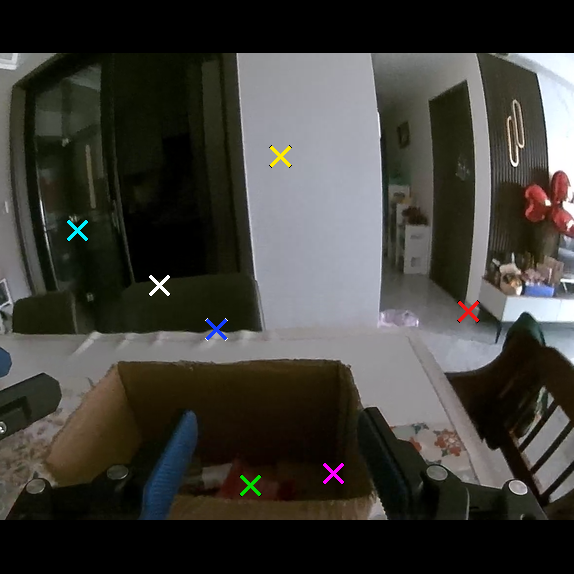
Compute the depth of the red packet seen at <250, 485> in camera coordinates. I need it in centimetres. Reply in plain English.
Its depth is about 25cm.

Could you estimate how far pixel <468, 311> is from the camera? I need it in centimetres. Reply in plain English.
The depth is 239cm.

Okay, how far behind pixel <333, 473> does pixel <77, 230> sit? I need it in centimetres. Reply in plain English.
The gap is 123cm.

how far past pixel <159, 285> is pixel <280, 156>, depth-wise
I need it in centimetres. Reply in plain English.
Pixel <280, 156> sits 53cm further back.

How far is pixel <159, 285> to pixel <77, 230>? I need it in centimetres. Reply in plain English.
130cm or so.

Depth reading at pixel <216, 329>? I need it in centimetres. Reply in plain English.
69cm.

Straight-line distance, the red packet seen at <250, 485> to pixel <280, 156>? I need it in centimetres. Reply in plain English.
approx 125cm

